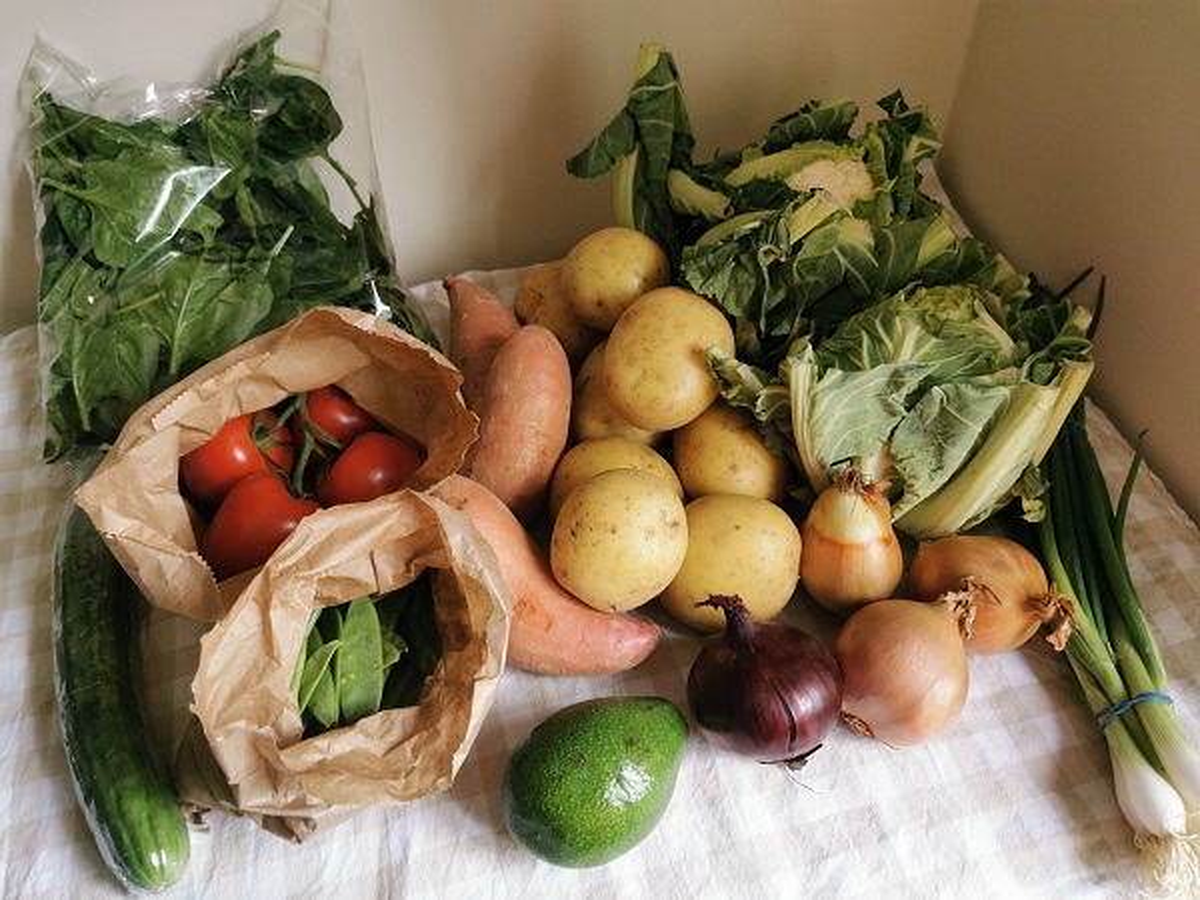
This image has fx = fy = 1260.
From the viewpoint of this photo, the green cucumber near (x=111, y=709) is 25.4 in away.
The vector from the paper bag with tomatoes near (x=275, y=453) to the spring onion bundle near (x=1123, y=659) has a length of 19.3 in.
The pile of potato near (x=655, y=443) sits 30.5 in from the camera.
